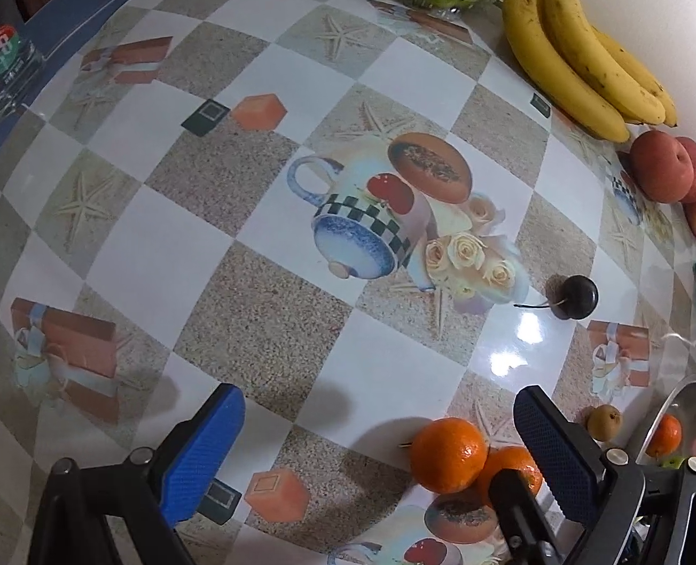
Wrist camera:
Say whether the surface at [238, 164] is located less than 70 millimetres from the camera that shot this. no
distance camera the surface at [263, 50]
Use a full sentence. The distance between the lens and the surface at [263, 50] is 173 millimetres.
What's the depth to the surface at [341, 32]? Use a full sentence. The camera sees the surface at [341, 32] at a depth of 183 millimetres.
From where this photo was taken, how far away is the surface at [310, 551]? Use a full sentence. From the viewpoint of this photo, the surface at [310, 551] is 126 millimetres away.
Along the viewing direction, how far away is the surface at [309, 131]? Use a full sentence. Along the camera's viewing axis, the surface at [309, 131] is 168 millimetres out.
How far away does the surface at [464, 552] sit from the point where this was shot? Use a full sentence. The surface at [464, 552] has a depth from the camera of 136 millimetres.
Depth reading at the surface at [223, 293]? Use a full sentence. From the lens, the surface at [223, 293] is about 147 millimetres away.
